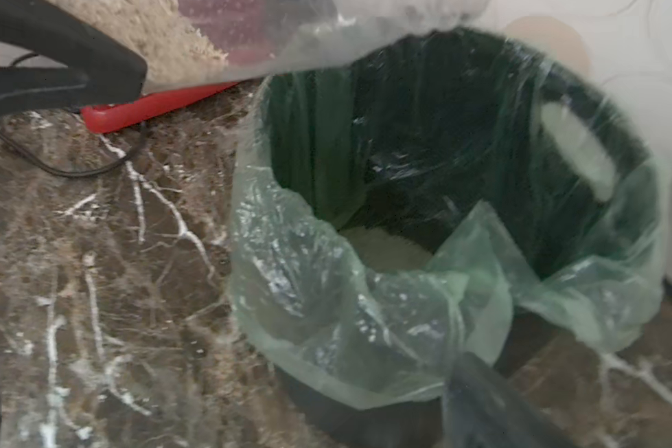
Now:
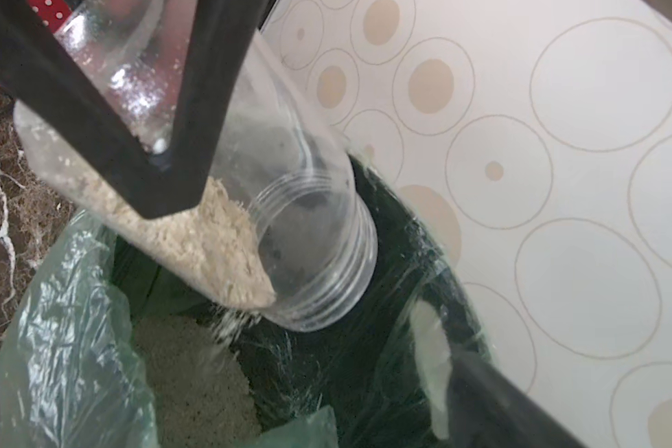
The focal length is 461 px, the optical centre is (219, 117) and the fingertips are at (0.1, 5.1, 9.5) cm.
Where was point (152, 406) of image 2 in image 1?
[348, 245]
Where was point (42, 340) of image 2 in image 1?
[256, 244]
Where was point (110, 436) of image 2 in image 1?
[327, 274]
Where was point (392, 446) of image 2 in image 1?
[571, 230]
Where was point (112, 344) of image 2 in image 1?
[302, 220]
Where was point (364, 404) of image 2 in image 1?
[534, 212]
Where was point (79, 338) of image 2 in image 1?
[279, 229]
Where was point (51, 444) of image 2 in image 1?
[293, 299]
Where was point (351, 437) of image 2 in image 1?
[534, 240]
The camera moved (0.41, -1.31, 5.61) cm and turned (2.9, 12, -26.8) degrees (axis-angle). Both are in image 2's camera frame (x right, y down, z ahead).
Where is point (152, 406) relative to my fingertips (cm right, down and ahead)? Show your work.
Same point in image 1: (348, 245)
Lens distortion: small
With the camera's turn undone = (348, 245) rotated by (-2.9, -12, 26.8) degrees = (177, 289)
Disparity in y = 289 − 406 = -117 px
Pixels from centre = 289 − 117 = 172 px
Depth = (focal length × move down − pixels from centre × move ahead) ÷ disparity = (461 × (-1.31) − 172 × 5.61) ÷ (-117) = (-603.91 − 964.92) ÷ (-117) = -1568.83 ÷ (-117) = 13.4 cm
Right of the camera ≈ -2.0 cm
Down from the camera ≈ 7.8 cm
Offset = (right, down, depth) − fingertips = (-2.0, 7.8, 13.4) − (0.1, 5.1, 9.5) = (-2.1, 2.7, 3.9) cm
Between the fingers? no
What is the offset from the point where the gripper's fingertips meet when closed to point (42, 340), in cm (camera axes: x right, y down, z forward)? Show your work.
Same point in image 1: (256, 244)
Lens distortion: small
With the camera's turn undone = (256, 244) rotated by (-2.9, -12, 26.8) degrees = (93, 252)
Disparity in y = 252 − 340 = -88 px
Pixels from centre = 252 − 117 = 135 px
Depth = (focal length × move down − pixels from centre × move ahead) ÷ disparity = (461 × (-1.31) − 135 × 5.61) ÷ (-88) = (-603.91 − 757.35) ÷ (-88) = -1361.26 ÷ (-88) = 15.5 cm
Right of the camera ≈ -5.9 cm
Down from the camera ≈ 7.0 cm
Offset = (right, down, depth) − fingertips = (-5.9, 7.0, 15.5) − (0.1, 5.1, 9.5) = (-6.0, 1.9, 6.0) cm
Between the fingers? no
